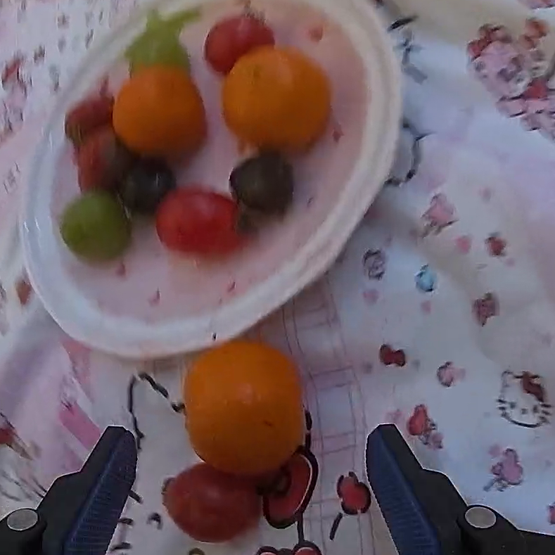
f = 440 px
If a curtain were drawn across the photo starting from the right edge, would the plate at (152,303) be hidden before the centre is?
no
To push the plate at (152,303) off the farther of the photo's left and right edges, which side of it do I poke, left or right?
left
